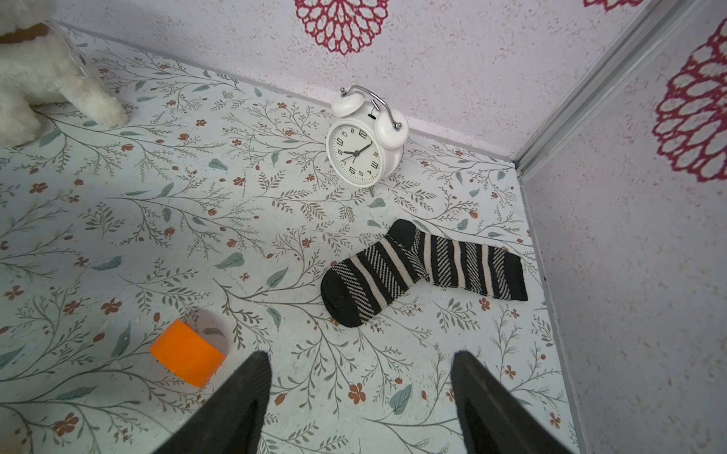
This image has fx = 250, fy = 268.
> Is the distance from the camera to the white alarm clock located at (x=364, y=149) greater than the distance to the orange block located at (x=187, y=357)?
yes
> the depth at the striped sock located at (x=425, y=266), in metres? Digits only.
0.369
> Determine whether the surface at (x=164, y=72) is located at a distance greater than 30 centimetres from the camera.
yes
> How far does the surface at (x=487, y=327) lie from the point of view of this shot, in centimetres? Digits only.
34.5
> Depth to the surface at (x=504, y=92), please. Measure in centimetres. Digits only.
49.7
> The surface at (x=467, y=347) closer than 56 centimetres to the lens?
yes
